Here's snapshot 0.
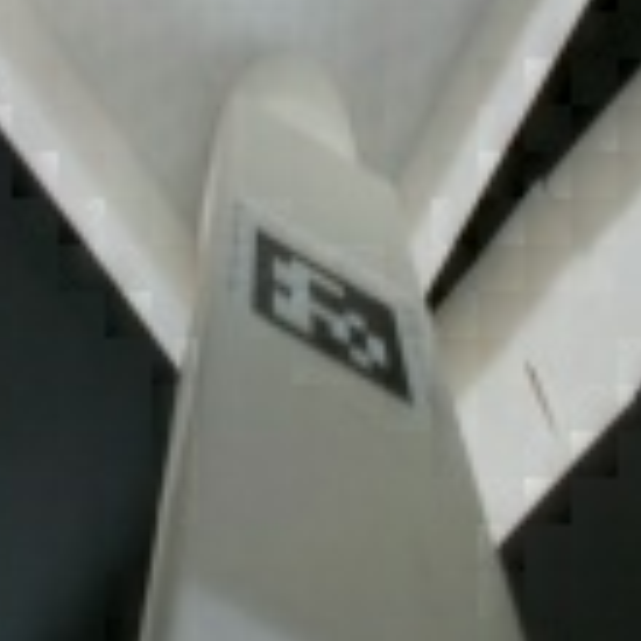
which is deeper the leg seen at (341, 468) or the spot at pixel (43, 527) the spot at pixel (43, 527)
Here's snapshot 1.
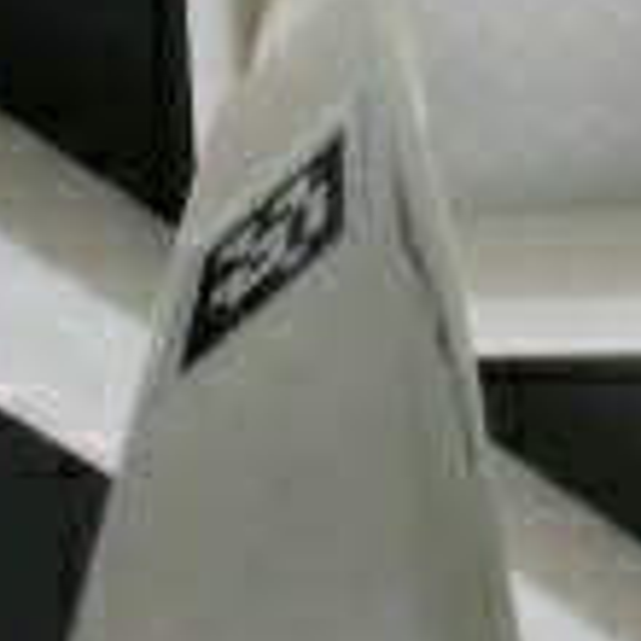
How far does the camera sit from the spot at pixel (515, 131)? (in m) 0.194m
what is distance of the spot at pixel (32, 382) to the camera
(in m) 0.179m
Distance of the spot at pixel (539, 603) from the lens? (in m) 0.189m
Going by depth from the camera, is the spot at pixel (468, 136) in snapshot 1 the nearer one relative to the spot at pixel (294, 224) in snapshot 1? no
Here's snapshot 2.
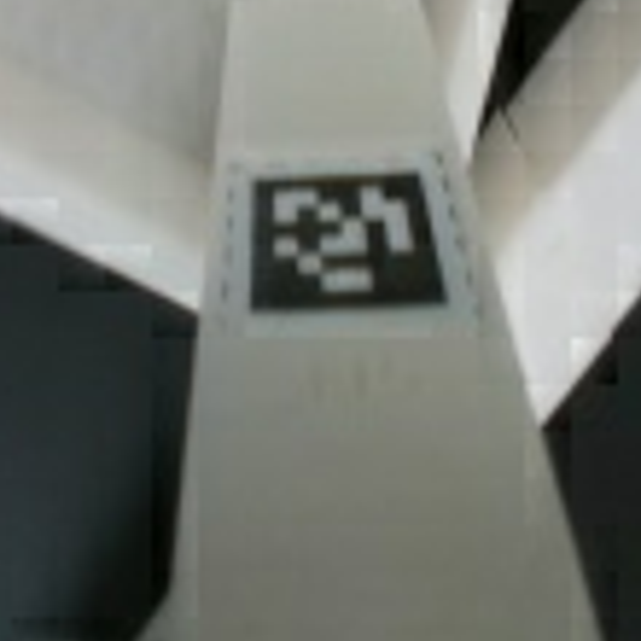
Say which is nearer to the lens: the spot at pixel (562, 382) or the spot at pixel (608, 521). the spot at pixel (562, 382)
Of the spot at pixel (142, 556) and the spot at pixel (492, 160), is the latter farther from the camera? no
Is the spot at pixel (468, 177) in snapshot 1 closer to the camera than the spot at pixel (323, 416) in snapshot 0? no
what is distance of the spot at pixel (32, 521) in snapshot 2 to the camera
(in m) 0.203m
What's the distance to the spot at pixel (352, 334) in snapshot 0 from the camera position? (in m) 0.113m
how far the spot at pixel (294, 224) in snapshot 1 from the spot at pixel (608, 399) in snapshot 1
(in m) 0.117m
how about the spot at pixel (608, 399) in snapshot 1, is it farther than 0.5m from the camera no
